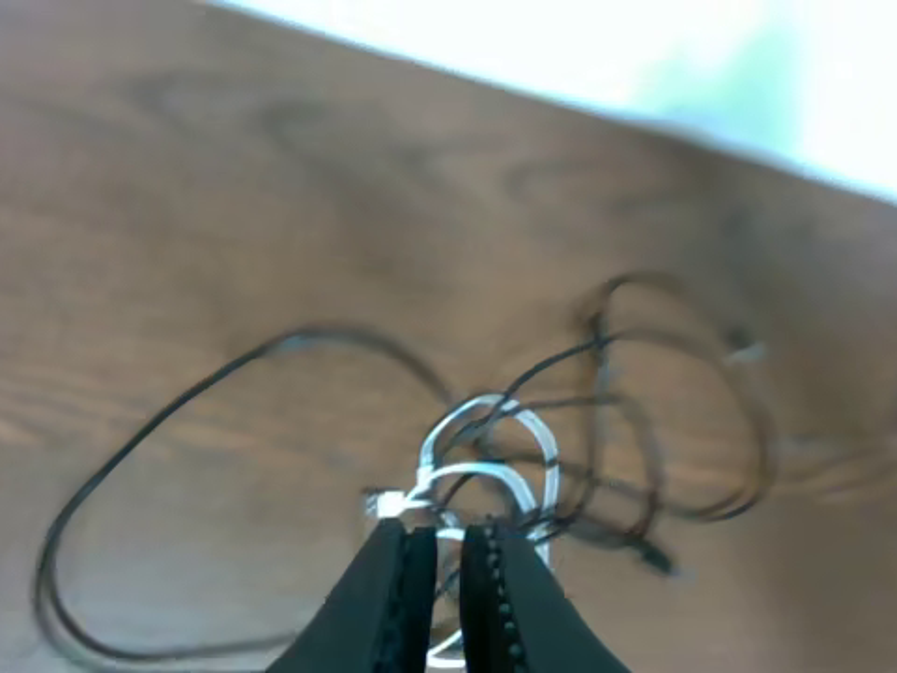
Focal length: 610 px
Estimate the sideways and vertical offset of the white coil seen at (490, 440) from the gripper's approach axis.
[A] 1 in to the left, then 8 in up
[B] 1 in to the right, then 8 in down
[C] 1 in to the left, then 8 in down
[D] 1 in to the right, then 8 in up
B
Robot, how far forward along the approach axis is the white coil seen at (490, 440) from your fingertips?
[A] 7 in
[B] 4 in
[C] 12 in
C
